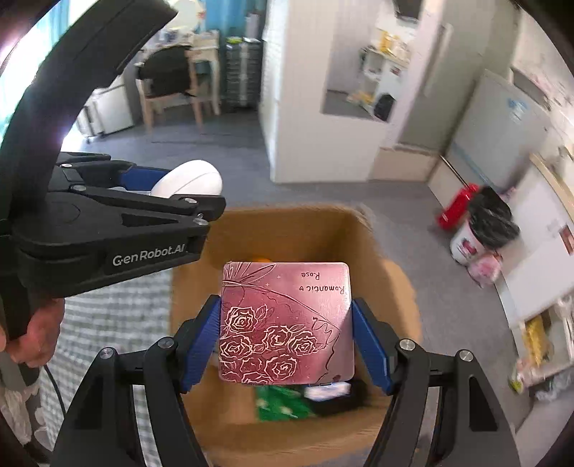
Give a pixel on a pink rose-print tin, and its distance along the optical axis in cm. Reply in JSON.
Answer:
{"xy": [287, 320], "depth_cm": 10.4}

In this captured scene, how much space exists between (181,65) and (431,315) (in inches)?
81.68

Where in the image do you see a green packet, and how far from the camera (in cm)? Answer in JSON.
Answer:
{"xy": [280, 404], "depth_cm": 24.0}

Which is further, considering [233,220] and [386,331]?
[233,220]

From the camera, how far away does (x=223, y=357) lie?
0.314 feet

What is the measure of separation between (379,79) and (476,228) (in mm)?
1842

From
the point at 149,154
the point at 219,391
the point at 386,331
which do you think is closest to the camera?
the point at 386,331

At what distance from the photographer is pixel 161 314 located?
0.862 ft

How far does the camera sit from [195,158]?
1299 mm

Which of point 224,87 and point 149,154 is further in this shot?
point 224,87

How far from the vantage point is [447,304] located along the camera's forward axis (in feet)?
2.856

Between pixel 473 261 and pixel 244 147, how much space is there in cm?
164.7

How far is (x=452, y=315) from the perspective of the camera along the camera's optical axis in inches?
32.86

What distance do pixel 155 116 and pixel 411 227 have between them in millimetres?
2483

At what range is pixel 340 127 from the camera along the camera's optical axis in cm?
97.4

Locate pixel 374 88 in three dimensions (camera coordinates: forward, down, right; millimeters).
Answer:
(1823, -1642, 940)

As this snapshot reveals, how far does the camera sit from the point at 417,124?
102.8cm

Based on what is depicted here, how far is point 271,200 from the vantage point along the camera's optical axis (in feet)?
3.695

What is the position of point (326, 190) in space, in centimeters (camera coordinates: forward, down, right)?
(122.2, -28.6, 22.3)
